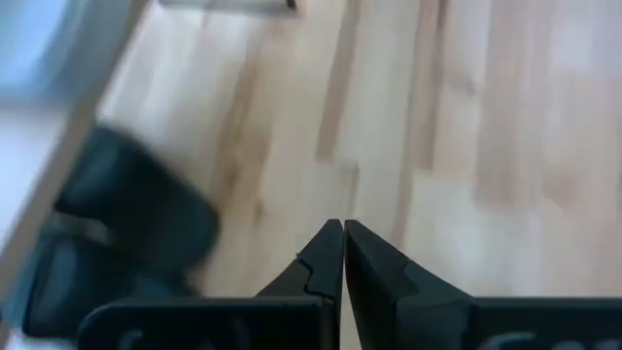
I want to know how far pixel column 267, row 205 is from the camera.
Around 24.6cm.

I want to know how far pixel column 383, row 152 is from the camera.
Around 23.2cm.

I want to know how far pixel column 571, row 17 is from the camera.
Around 22.2cm.

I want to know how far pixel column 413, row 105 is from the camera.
Around 23.5cm.

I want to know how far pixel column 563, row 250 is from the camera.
Around 18.4cm.

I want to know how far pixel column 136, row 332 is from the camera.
Around 3.5cm.

